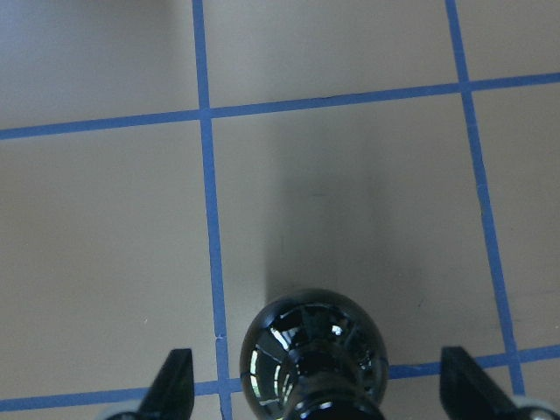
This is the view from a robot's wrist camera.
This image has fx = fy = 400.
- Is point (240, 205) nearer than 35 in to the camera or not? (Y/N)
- Y
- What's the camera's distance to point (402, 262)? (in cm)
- Depth: 35.0 cm.
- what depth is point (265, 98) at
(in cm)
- About 37.3 cm.
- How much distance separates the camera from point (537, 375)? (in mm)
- That's 335 mm.
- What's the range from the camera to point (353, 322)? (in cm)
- The camera is 23.0 cm from point (353, 322).
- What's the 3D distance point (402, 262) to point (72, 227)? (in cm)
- Close to 29.3 cm.
